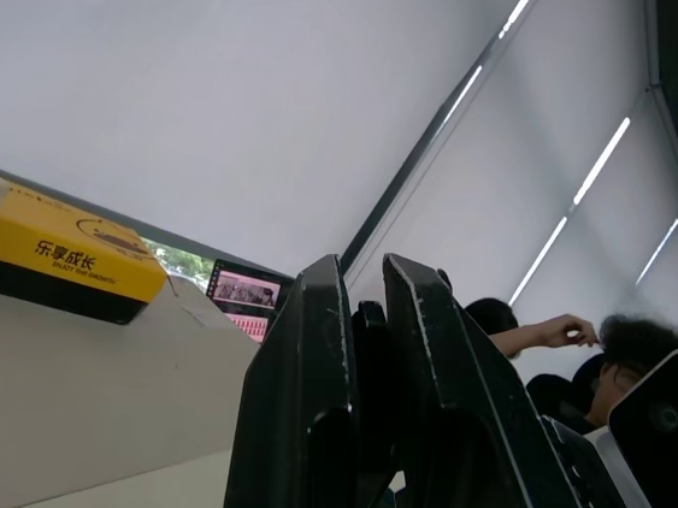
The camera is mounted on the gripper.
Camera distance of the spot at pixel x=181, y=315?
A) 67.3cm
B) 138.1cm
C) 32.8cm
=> A
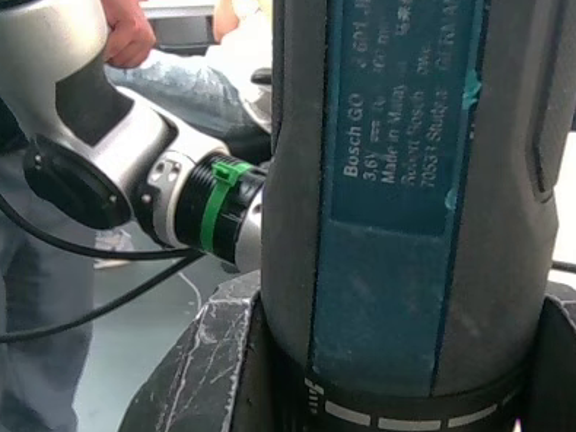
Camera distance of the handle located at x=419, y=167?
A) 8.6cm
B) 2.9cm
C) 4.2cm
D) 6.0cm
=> D
